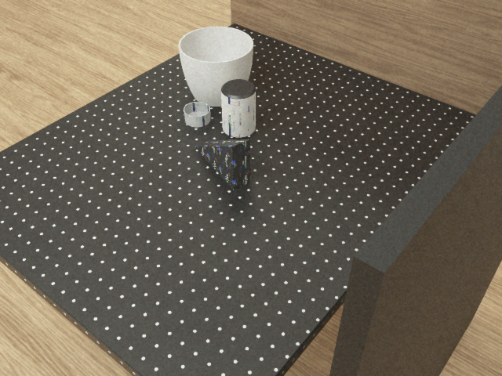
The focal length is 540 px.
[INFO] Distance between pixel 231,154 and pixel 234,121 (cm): 17cm
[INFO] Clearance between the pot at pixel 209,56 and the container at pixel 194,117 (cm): 2cm
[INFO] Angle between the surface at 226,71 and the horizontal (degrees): 86°
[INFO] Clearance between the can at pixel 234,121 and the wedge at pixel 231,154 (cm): 4cm
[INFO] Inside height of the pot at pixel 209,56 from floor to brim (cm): 13cm
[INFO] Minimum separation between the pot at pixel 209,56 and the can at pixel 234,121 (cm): 4cm
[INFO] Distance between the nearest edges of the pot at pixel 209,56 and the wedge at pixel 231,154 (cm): 12cm
